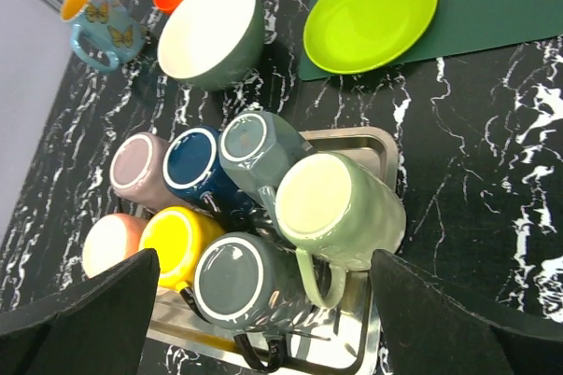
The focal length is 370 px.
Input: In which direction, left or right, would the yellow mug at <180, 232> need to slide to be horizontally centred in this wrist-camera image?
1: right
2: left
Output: 1: right
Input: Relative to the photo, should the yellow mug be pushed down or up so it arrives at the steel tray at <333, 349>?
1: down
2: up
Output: 1: down
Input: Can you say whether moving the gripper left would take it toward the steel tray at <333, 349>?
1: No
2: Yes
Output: 1: No
